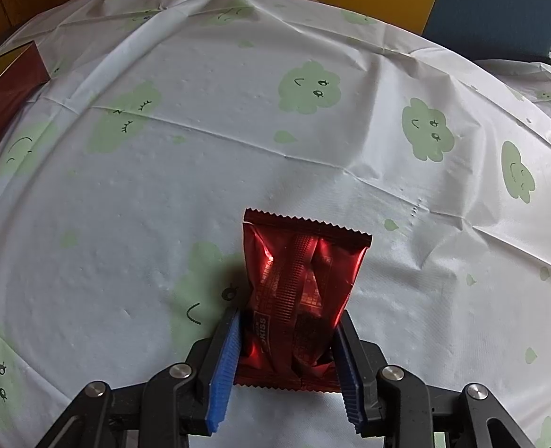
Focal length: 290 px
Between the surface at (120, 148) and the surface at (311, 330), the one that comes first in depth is the surface at (311, 330).
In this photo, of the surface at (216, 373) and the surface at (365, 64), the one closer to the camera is the surface at (216, 373).
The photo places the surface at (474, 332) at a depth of 0.125 meters.
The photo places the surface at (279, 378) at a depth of 0.107 meters.
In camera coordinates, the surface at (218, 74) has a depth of 0.196 meters.
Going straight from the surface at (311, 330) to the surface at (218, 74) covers 0.188 meters.
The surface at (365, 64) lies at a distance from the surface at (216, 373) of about 0.250 meters.
